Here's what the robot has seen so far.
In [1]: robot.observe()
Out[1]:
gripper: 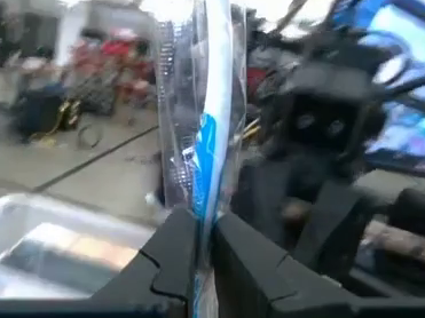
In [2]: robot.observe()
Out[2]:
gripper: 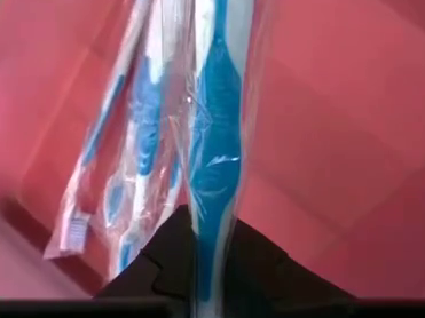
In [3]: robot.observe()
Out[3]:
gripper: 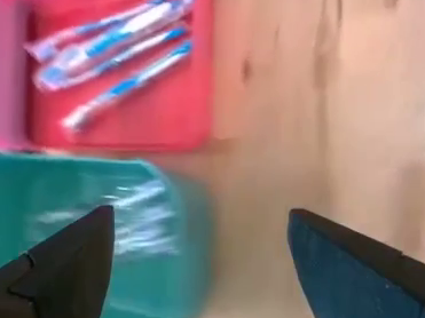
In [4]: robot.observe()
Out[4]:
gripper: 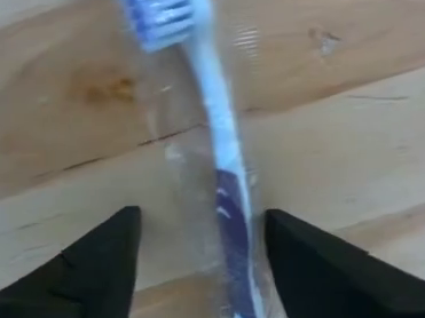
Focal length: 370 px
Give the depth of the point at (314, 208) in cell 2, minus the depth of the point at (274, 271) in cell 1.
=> 0.126m
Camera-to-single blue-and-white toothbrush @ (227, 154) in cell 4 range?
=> ~0.098m
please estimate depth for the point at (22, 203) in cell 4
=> ~0.093m
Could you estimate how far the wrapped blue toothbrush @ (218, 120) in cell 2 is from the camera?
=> ~0.085m
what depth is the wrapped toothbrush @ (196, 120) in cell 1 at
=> ~0.103m
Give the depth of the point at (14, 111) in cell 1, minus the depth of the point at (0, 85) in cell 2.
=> 3.776m
